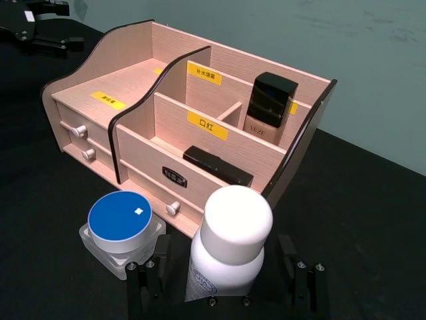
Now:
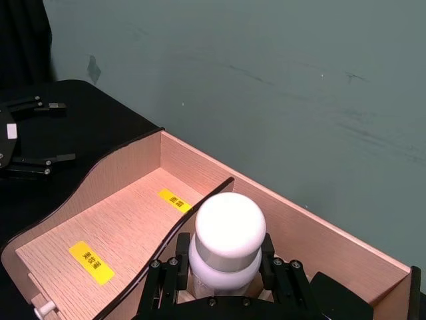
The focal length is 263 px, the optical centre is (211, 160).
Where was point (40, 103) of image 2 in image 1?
[48, 1]
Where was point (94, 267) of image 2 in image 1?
[111, 102]
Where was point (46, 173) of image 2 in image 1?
[62, 48]
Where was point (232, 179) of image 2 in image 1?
[209, 46]
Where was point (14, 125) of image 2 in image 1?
[30, 12]
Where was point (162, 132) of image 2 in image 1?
[152, 22]
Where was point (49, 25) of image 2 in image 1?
out of view
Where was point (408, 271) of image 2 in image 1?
[329, 82]
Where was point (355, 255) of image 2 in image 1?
[297, 81]
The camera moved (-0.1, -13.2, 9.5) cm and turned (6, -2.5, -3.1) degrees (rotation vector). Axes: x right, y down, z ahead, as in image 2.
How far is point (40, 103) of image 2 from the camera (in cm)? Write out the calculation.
Same point in image 1: (48, 1)
Lens distortion: small
Corrected for the turn = (48, 1) rotated by (-6, 2.5, 3.1) degrees = (79, 32)
Disparity in y = 32 - 103 = -71 px
Pixels from centre = 32 - 160 = -128 px
Depth = (focal length × move down - pixels from centre × move ahead) / disparity = (263 × (-13.2) - (-128) × 9.5) / (-71) = (-3471.6 - (-1216)) / (-71) = -2255.6 / (-71) = 31.8 cm
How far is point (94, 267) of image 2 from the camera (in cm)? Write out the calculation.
Same point in image 1: (111, 102)
Lens distortion: small
Corrected for the turn = (111, 102) rotated by (-6, 2.5, 3.1) degrees = (128, 126)
Disparity in y = 126 - 267 = -141 px
Pixels from centre = 126 - 160 = -34 px
Depth = (focal length × move down - pixels from centre × move ahead) / disparity = (263 × (-13.2) - (-34) × 9.5) / (-141) = (-3471.6 - (-323)) / (-141) = -3148.6 / (-141) = 22.3 cm
